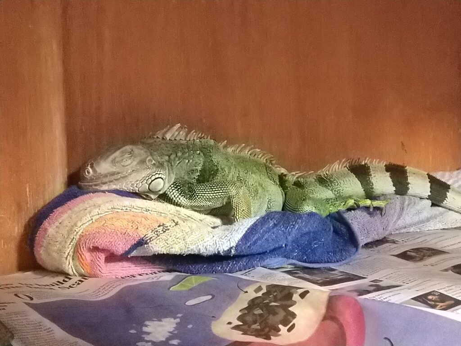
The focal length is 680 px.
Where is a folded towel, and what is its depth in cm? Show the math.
Position in the image: (176, 237)
Opposite edges: (31, 233), (361, 242)
Size in pixels = sqrt((361 - 31)**2 + (242 - 233)**2) = 330 px
Real size ~ 33.0 cm
Distance = focal length * real size / size in pixels = 680 * 33.0 / 330 = 68.0 cm
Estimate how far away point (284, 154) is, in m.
0.941
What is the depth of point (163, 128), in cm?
82.6
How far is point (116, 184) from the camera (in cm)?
72.5
